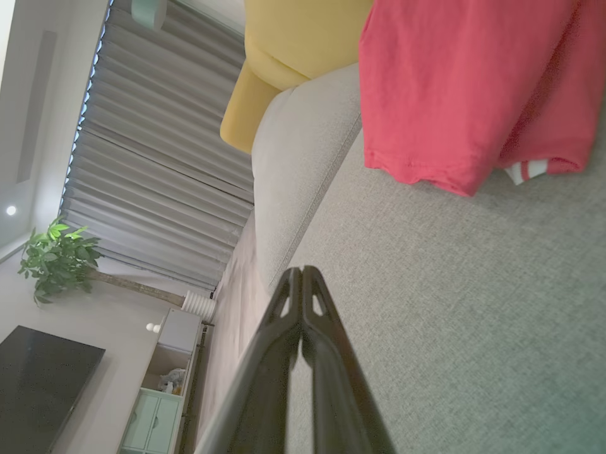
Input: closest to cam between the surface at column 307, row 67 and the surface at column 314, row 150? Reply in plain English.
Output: Of the surface at column 307, row 67 and the surface at column 314, row 150, the one in front from the camera's view is the surface at column 314, row 150.
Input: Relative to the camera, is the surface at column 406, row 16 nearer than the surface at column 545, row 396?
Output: No
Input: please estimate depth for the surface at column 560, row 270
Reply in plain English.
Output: Along the camera's viewing axis, the surface at column 560, row 270 is 124mm out.
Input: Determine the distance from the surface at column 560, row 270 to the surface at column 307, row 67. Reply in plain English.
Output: From the surface at column 560, row 270 to the surface at column 307, row 67 it is 1291mm.
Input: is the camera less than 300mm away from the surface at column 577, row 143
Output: Yes
